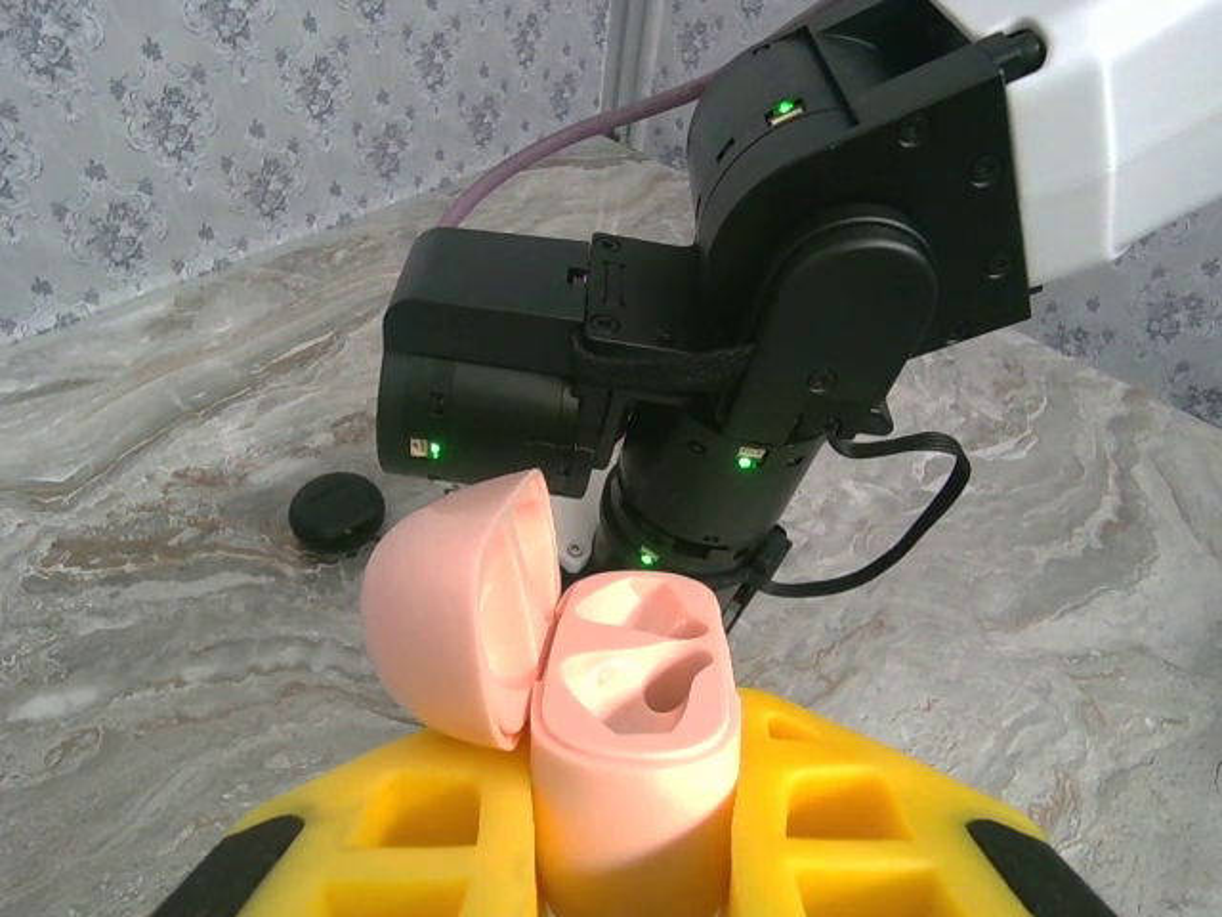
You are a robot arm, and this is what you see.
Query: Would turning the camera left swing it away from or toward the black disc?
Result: toward
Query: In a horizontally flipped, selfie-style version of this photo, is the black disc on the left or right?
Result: right
